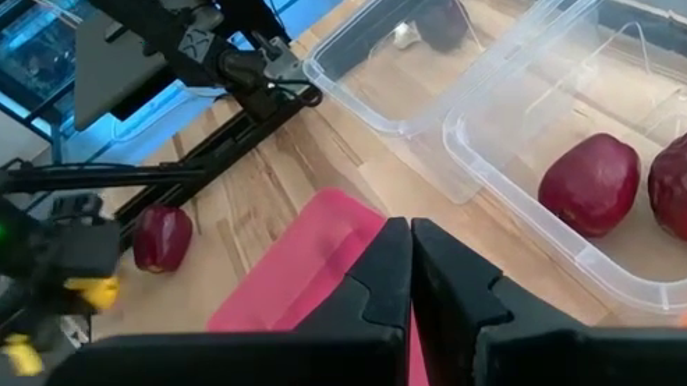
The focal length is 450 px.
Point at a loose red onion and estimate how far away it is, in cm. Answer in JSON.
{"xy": [165, 238], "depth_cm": 56.4}
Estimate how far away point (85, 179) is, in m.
0.593
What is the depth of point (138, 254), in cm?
56.7
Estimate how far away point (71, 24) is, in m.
2.851
